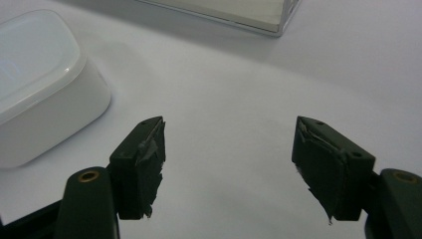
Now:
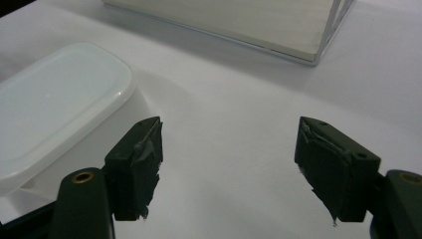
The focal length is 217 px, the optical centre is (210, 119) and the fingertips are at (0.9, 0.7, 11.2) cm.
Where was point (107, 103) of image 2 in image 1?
[55, 78]
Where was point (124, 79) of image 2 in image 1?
[73, 54]
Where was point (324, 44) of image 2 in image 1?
[287, 14]
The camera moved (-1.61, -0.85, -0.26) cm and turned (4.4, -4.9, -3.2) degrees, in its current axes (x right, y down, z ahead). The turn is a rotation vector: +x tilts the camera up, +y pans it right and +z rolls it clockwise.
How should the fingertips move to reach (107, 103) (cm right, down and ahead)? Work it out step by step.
Same point in image 1: (55, 78)
Lens distortion: small, but the shift is too small to rely on once the turn is undone
Depth by eye: about 15.9 cm
Right of the camera = (x - centre x) * depth / focal length = (107 - 210) * 15.9 / 217 = -7.5 cm
Down from the camera = (y - centre y) * depth / focal length = (103 - 119) * 15.9 / 217 = -1.2 cm
From the fingertips = (right, down, depth) - fingertips = (-7.5, -1.2, 15.9) - (0.9, 0.7, 11.2) = (-8.4, -1.9, 4.7) cm
Between the fingers? no
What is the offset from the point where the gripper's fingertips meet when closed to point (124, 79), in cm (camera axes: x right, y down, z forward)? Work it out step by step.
Same point in image 1: (73, 54)
Lens distortion: small
Corrected for the turn = (73, 54) rotated by (-4.4, 4.9, 3.2) degrees = (103, 68)
Disparity in x = 103 - 124 = -21 px
Pixels from centre = 103 - 210 = -107 px
Depth = (focal length * move right - pixels from centre * move ahead) / disparity = (217 * (-1.61) - (-107) * (-0.26)) / (-21) = (-349.37 - 27.82) / (-21) = -377.19 / (-21) = 18.0 cm
Right of the camera = (x - centre x) * depth / focal length = (124 - 210) * 18.0 / 217 = -7.1 cm
Down from the camera = (y - centre y) * depth / focal length = (79 - 119) * 18.0 / 217 = -3.3 cm
From the fingertips = (right, down, depth) - fingertips = (-7.1, -3.3, 18.0) - (0.9, 0.7, 11.2) = (-8.0, -4.0, 6.8) cm
Between the fingers? no
